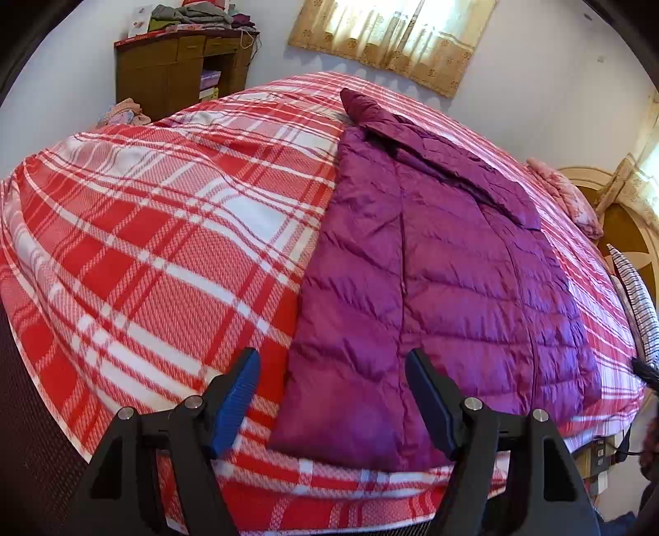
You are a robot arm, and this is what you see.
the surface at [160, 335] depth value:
105 millimeters.
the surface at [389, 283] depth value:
188 millimeters.
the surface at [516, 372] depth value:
183 millimeters.
